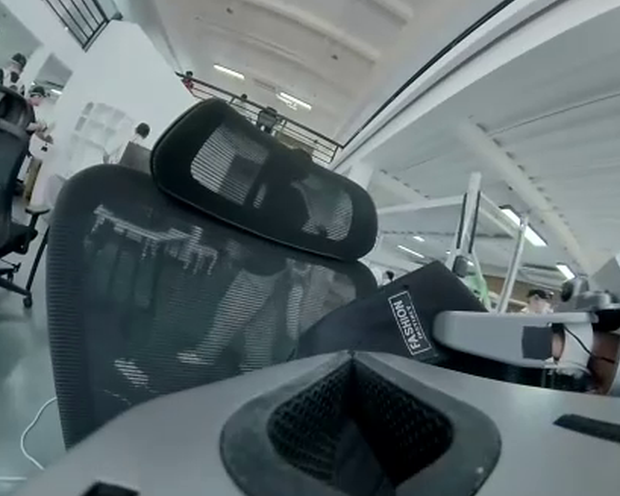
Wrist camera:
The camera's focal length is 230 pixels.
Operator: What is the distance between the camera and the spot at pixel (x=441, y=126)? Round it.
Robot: 1.7m
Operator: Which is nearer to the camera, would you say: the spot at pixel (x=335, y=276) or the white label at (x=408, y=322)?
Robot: the white label at (x=408, y=322)
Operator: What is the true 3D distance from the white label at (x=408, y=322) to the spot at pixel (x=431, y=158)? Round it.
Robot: 3.0m
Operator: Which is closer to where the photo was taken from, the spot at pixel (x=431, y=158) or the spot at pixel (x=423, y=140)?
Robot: the spot at pixel (x=423, y=140)
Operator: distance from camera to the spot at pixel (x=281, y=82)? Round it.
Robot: 6.3m
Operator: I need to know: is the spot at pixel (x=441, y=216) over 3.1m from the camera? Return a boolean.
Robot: false
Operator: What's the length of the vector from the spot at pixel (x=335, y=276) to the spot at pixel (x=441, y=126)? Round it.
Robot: 2.0m
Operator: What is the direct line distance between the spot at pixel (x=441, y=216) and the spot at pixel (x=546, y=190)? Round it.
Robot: 2.0m
